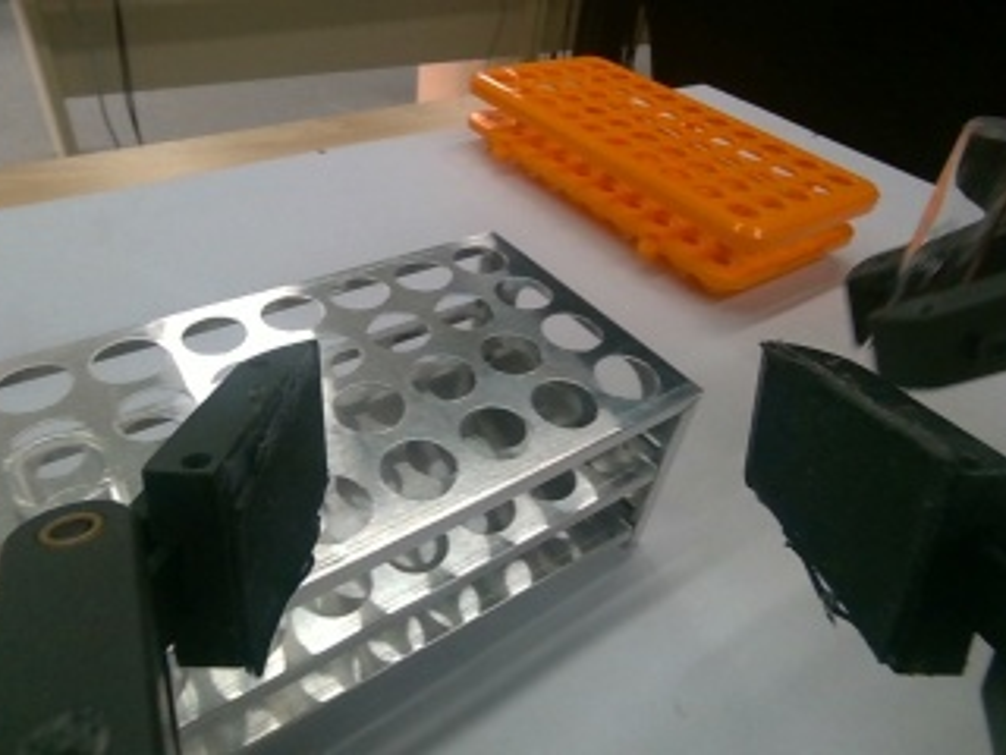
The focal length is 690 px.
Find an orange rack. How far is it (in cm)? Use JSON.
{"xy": [730, 206], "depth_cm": 34.7}
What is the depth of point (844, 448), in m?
0.083
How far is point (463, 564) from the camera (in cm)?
18.0
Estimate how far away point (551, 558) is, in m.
0.213
